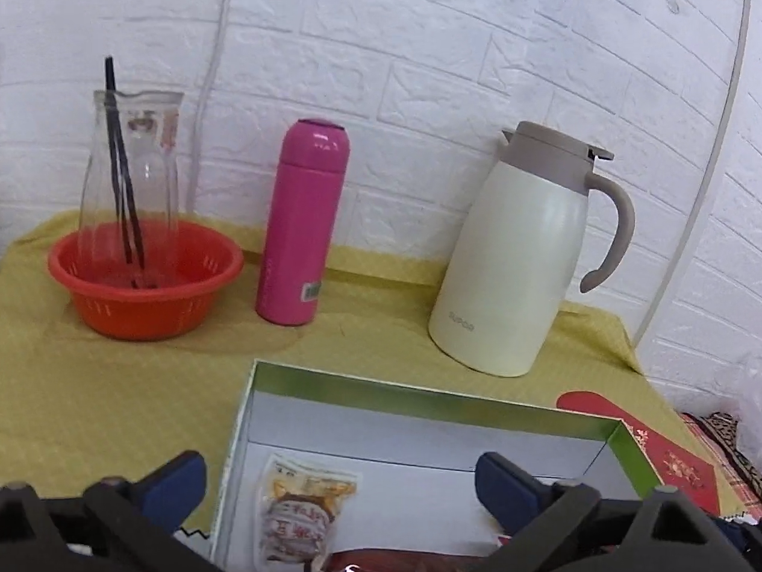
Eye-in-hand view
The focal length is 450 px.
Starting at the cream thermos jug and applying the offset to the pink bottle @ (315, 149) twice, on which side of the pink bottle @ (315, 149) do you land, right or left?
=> left
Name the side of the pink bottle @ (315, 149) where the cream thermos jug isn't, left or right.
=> left
